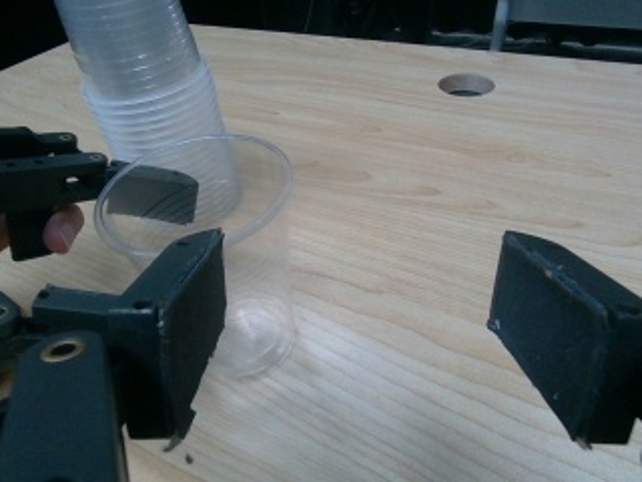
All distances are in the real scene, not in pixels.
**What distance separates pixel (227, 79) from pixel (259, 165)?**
about 12.8 inches

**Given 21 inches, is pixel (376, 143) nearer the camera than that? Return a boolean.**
true

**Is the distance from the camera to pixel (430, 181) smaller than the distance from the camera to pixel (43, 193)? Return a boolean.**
false

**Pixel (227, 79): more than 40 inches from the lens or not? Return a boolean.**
false

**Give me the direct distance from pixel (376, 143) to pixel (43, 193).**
about 9.2 inches

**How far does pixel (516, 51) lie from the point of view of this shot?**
about 71.1 inches

